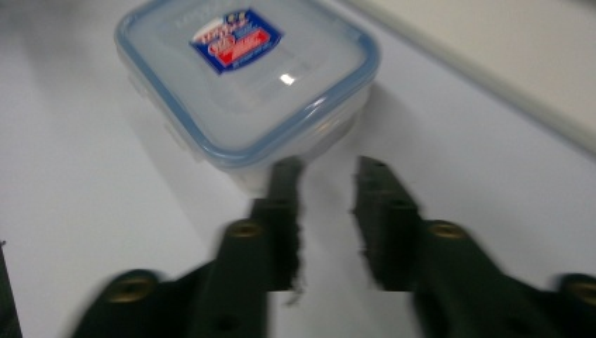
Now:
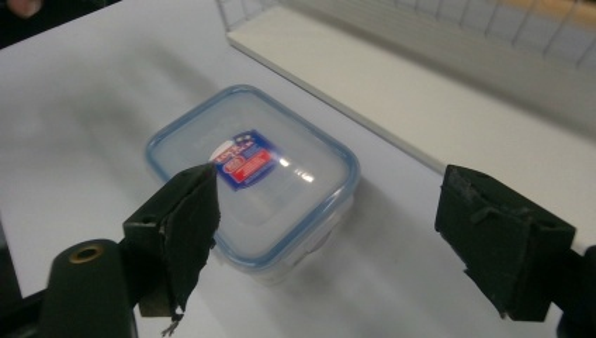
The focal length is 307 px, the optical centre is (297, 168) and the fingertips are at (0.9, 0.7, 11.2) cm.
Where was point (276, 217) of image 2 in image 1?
[266, 105]
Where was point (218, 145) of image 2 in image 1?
[204, 24]
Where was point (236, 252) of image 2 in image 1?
[212, 143]
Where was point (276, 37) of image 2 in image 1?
out of view
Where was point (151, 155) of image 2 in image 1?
[124, 36]
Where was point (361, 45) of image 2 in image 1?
out of view
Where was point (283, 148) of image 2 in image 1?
[284, 28]
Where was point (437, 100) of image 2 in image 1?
out of view
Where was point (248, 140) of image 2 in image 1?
[242, 18]
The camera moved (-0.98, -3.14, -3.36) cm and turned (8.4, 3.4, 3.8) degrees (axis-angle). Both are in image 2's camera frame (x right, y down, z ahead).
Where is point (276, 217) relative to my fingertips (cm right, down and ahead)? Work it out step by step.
Same point in image 1: (266, 105)
Lens distortion: small
Corrected for the turn = (266, 105) rotated by (-8.4, -3.4, -3.8) degrees = (246, 153)
Shift in y = 153 - 217 = -64 px
Pixels from centre = 153 - 168 = -15 px
Depth = (focal length * move down - pixels from centre * move ahead) / shift = (307 * (-3.14) - (-15) * (-3.36)) / (-64) = (-963.98 - 50.4) / (-64) = -1014.38 / (-64) = 15.8 cm
Right of the camera = (x - centre x) * depth / focal length = (276 - 297) * 15.8 / 307 = -1.1 cm
Down from the camera = (y - centre y) * depth / focal length = (217 - 168) * 15.8 / 307 = 2.5 cm
From the fingertips = (right, down, depth) - fingertips = (-1.1, 2.5, 15.8) - (0.9, 0.7, 11.2) = (-2.0, 1.8, 4.6) cm
Would closing now pinch that exact spot? no
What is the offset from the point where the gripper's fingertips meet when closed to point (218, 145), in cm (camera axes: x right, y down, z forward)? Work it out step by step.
Same point in image 1: (204, 24)
Lens distortion: small
Corrected for the turn = (204, 24) rotated by (-8.4, -3.4, -3.8) degrees = (182, 80)
Shift in y = 80 - 145 = -65 px
Pixels from centre = 80 - 168 = -88 px
Depth = (focal length * move down - pixels from centre * move ahead) / shift = (307 * (-3.14) - (-88) * (-3.36)) / (-65) = (-963.98 - 295.68) / (-65) = -1259.66 / (-65) = 19.4 cm
Right of the camera = (x - centre x) * depth / focal length = (218 - 297) * 19.4 / 307 = -5.0 cm
Down from the camera = (y - centre y) * depth / focal length = (145 - 168) * 19.4 / 307 = -1.5 cm
From the fingertips = (right, down, depth) - fingertips = (-5.0, -1.5, 19.4) - (0.9, 0.7, 11.2) = (-5.9, -2.2, 8.2) cm
Would closing now pinch that exact spot? no
